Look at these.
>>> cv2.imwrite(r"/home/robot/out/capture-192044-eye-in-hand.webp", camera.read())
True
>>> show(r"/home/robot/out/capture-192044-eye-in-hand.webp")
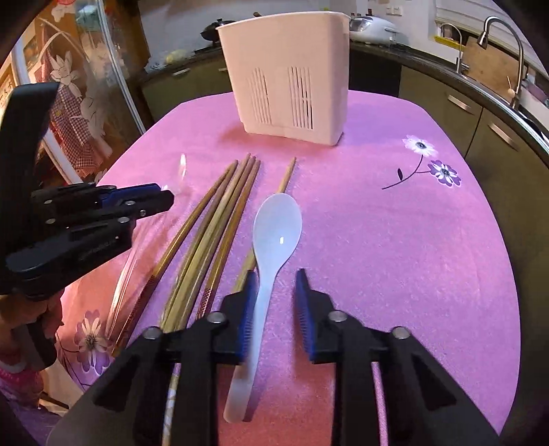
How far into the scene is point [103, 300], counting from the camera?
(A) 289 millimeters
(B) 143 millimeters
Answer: (B) 143 millimeters
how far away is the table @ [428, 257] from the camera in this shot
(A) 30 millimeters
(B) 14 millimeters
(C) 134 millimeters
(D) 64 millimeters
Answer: (C) 134 millimeters
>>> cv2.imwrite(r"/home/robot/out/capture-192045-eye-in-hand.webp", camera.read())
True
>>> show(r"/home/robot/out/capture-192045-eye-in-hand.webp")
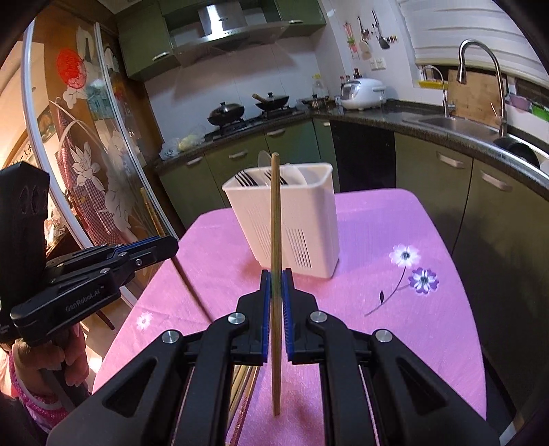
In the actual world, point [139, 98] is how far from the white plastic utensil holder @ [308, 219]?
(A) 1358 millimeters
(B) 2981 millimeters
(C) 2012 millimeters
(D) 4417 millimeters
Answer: (C) 2012 millimeters
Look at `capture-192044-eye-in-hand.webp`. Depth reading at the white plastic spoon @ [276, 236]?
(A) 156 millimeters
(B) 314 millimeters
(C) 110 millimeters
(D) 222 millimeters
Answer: (A) 156 millimeters
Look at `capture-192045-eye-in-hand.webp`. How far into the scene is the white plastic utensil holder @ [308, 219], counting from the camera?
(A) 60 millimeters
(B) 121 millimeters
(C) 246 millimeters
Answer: (C) 246 millimeters
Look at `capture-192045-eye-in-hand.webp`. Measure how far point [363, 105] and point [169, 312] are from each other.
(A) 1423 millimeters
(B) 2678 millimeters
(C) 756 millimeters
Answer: (A) 1423 millimeters
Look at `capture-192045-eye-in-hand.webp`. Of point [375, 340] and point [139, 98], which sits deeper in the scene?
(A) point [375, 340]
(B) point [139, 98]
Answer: (B) point [139, 98]
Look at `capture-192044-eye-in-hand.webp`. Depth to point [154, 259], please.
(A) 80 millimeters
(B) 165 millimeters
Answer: (B) 165 millimeters
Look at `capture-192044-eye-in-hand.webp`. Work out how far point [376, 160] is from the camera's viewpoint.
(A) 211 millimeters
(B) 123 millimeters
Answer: (A) 211 millimeters
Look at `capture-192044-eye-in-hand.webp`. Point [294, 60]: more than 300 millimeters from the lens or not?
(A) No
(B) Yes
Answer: (A) No
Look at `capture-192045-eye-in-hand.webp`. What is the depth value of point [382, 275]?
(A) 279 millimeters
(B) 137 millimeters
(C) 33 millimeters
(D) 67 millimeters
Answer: (A) 279 millimeters
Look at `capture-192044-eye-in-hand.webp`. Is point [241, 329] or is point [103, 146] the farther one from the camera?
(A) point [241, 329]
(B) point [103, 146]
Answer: (B) point [103, 146]
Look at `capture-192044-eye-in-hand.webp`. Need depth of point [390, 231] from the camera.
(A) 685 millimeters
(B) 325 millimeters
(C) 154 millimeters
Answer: (C) 154 millimeters
